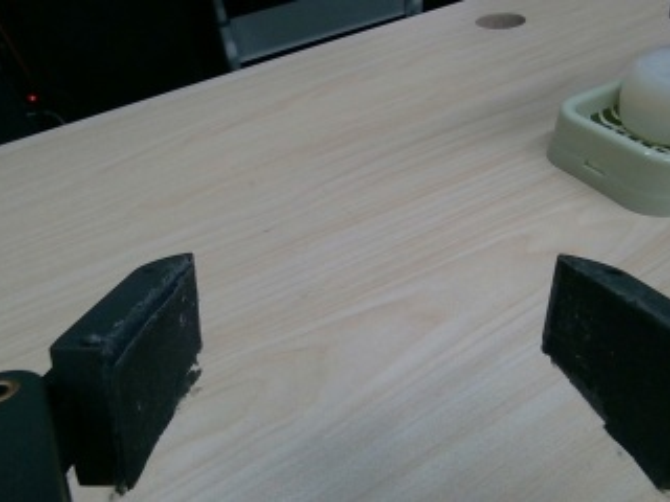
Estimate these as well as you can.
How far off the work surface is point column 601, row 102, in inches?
It's 1.1 inches up.

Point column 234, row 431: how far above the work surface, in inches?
Its height is 0.0 inches.

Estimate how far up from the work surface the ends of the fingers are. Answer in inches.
The tips are 3.6 inches up.

